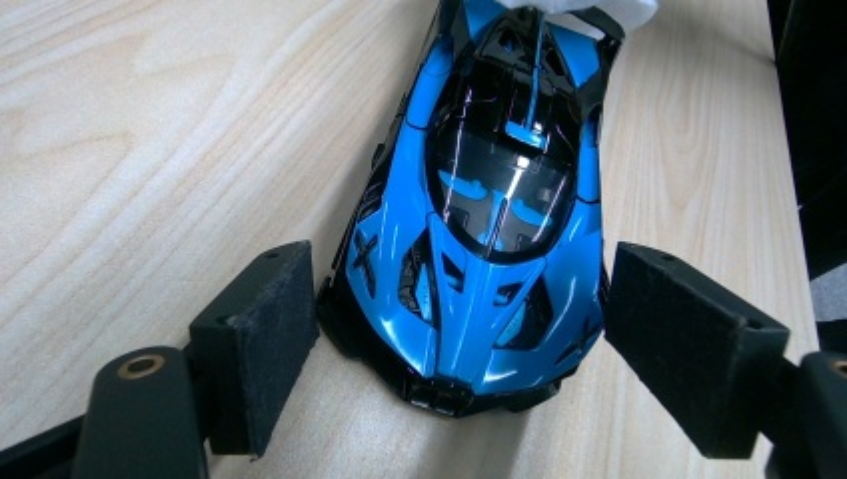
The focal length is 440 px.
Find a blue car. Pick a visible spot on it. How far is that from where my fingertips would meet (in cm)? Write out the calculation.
Where the fingertips would meet: pixel (460, 268), depth ≈ 11.4 cm
Blue car: pixel (462, 294), depth ≈ 10.1 cm
Ahead = object depth - fingertip depth = 10.1 - 11.4 = -1.3 cm
Right of the fingertips ≈ -0.1 cm
Down from the fingertips ≈ 0.5 cm
Total distance = sqrt(ahead^2 + right^2 + down^2) = sqrt((-1.3)^2 + (-0.1)^2 + 0.5^2) = 1.4 cm
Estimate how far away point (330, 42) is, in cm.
15.4
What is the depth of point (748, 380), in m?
0.06
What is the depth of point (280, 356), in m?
0.07
